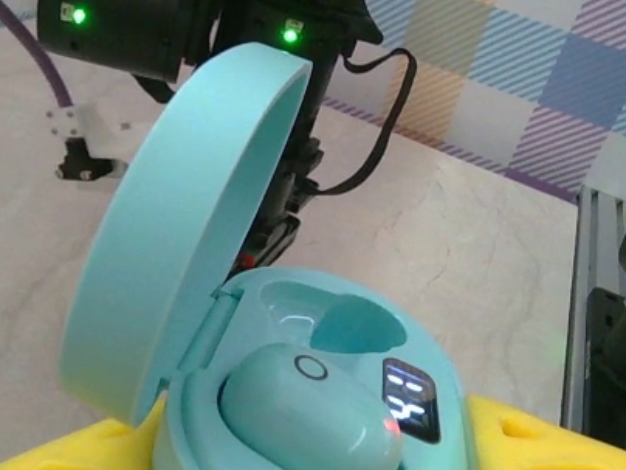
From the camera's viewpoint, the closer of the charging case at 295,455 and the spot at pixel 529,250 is the charging case at 295,455.
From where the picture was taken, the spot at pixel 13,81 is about 633 mm away.
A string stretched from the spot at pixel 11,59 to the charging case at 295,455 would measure 727 mm.
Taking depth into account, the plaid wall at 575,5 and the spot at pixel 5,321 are 619 mm apart.
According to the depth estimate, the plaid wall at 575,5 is 639 mm from the camera.
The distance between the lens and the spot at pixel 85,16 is 234 mm.
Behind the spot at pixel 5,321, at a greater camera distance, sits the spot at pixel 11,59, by 276 mm.
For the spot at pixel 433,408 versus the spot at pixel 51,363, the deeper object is the spot at pixel 51,363.
